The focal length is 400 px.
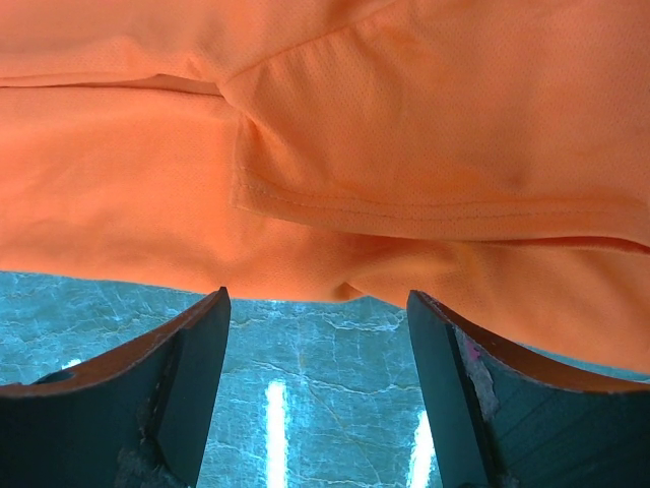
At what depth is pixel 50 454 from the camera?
0.056m

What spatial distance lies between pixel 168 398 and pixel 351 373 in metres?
0.141

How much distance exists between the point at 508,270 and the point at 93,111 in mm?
203

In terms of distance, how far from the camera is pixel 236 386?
0.239 meters

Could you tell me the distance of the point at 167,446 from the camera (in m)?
0.089

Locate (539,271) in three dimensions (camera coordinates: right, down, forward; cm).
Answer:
(9.2, 1.1, 16.7)

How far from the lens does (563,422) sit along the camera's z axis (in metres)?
0.054

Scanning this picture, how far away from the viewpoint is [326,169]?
0.497 feet

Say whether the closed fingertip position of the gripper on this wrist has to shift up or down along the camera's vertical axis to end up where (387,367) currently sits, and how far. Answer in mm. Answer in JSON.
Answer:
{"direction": "down", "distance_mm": 44}

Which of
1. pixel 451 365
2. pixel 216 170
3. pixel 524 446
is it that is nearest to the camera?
pixel 524 446

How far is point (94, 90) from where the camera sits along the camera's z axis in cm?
18.0

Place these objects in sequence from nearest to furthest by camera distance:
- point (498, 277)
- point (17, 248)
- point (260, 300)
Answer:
point (498, 277) < point (260, 300) < point (17, 248)

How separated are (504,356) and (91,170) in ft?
0.701

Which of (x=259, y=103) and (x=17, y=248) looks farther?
(x=17, y=248)

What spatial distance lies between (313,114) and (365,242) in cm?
6.0

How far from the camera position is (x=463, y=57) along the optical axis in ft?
0.475

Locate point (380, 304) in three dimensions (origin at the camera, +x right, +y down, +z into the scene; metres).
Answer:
(0.029, 0.030, 0.200)

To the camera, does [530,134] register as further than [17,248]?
No

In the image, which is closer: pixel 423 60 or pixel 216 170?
pixel 423 60

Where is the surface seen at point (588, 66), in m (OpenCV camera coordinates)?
(0.092, -0.062, 0.136)

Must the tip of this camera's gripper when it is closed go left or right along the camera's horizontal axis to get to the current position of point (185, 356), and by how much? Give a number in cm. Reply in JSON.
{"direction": "left", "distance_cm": 3.3}

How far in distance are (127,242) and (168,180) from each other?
4.5 cm

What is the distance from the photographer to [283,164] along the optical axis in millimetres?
150

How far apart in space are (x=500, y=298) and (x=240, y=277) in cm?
12.4

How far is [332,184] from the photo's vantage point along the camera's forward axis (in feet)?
0.497

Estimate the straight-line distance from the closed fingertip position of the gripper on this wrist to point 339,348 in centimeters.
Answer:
7.4

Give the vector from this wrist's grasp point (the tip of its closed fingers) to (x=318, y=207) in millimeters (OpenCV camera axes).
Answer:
(0, -35, 1)
